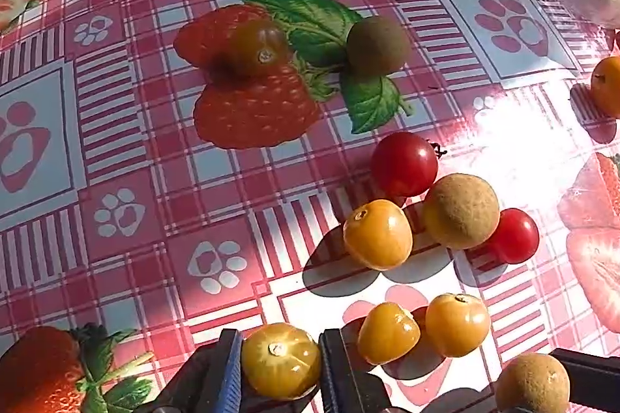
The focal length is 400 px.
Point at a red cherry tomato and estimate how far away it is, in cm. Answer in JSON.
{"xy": [405, 163], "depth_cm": 12.7}
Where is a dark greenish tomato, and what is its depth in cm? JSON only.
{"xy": [257, 47], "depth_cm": 13.6}
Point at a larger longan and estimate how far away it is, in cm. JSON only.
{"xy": [461, 210], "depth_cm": 11.8}
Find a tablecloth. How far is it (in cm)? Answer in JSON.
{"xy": [17, 132], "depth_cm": 14.4}
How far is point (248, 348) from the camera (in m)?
0.114
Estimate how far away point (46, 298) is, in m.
0.130
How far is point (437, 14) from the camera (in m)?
0.165
